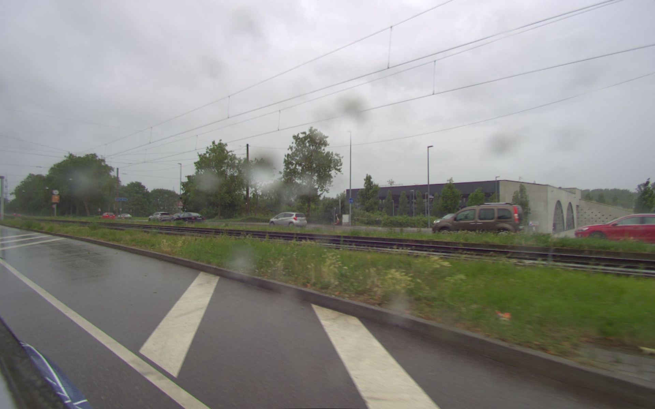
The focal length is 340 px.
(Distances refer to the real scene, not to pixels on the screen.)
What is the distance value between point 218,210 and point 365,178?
34.4 meters

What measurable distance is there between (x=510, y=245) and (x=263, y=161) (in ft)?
126

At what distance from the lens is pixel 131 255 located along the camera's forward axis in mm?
10933

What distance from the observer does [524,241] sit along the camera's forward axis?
11.8m

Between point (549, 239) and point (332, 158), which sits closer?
point (549, 239)

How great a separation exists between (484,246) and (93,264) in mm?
12562

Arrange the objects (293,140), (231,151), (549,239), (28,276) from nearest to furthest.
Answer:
1. (28,276)
2. (549,239)
3. (293,140)
4. (231,151)

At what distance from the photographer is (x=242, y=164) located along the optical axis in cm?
5777

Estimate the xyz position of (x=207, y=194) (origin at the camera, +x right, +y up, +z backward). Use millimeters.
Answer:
(-18664, 1386, -55236)

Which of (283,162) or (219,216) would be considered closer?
(283,162)

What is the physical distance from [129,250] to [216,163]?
45.0 metres

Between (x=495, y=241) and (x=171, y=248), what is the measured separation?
1110 cm

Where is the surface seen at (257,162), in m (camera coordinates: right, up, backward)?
(-8.82, 5.40, -46.44)

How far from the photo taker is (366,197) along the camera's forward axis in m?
49.4

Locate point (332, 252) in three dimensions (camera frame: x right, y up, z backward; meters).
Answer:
(0.24, -1.10, -7.84)

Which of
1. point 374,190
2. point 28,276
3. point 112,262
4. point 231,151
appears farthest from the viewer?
point 231,151

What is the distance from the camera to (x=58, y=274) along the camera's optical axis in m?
7.81

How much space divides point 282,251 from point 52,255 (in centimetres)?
874

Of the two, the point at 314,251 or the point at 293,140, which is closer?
the point at 314,251

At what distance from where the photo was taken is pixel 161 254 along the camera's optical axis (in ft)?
32.7

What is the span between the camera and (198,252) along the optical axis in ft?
30.2

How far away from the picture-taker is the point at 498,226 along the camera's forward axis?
51.5ft

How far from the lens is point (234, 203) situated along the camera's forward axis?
2271 inches
